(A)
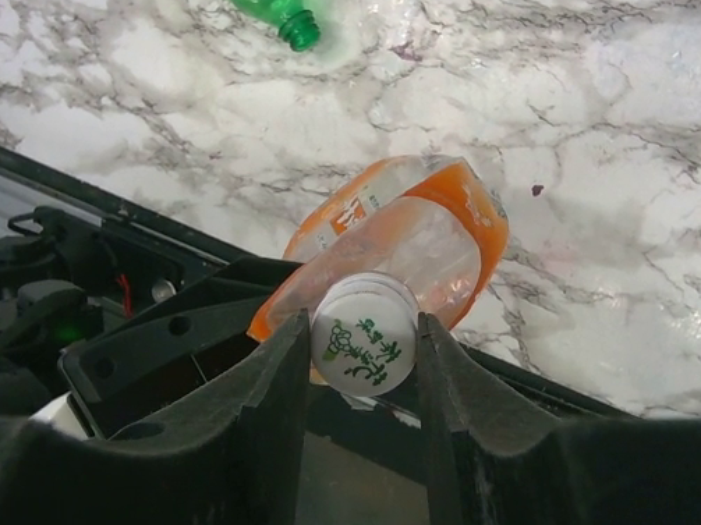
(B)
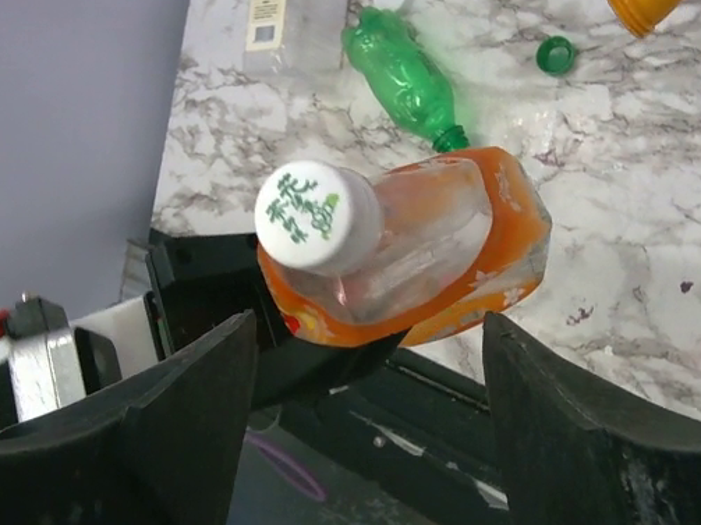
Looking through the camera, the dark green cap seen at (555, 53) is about 43.3 cm away.
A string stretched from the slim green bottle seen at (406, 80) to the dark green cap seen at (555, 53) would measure 12.6 cm.
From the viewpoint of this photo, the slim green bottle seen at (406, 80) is 47.3 cm away.
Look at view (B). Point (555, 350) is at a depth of 45.4 cm.
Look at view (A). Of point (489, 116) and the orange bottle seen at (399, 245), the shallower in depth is the orange bottle seen at (399, 245).
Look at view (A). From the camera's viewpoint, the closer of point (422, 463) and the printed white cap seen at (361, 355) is the printed white cap seen at (361, 355).
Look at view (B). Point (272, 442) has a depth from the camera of 65.5 cm.
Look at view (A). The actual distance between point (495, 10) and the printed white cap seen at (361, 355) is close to 33.5 cm.
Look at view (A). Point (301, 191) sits 48.7 cm from the camera.
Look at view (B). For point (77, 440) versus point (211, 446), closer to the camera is point (77, 440).
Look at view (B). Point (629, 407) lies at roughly 7.9 cm from the camera.
